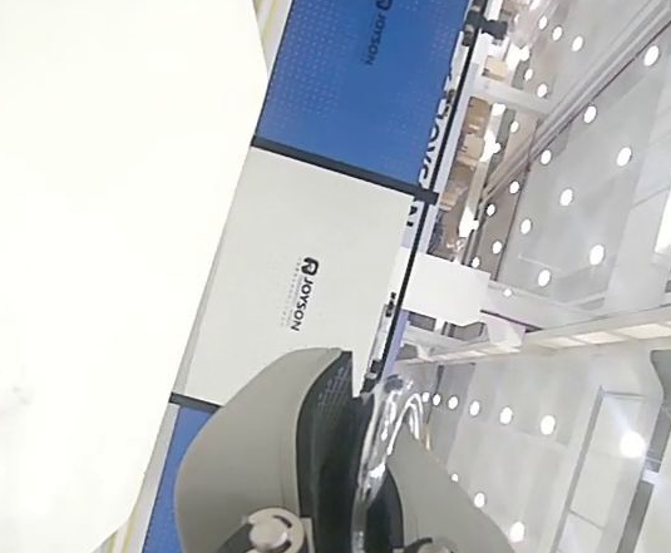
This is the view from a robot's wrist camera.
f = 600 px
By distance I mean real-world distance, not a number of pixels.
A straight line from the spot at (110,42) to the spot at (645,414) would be 7.90 m long.
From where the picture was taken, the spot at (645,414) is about 6.99 m away.
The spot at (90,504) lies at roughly 0.57 m from the camera.
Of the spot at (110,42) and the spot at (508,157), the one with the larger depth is the spot at (508,157).
